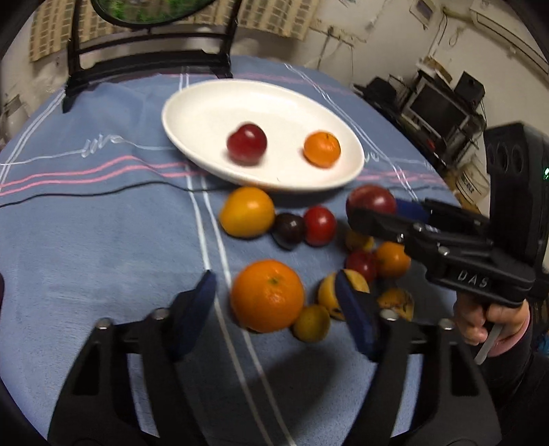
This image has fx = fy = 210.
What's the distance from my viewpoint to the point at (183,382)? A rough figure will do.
3 inches
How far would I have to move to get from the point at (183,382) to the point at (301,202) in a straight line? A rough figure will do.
7 inches
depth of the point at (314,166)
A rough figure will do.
9 inches
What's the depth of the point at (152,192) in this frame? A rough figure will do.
6 inches
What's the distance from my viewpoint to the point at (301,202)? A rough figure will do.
8 inches
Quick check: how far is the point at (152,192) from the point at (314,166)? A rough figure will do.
7 inches
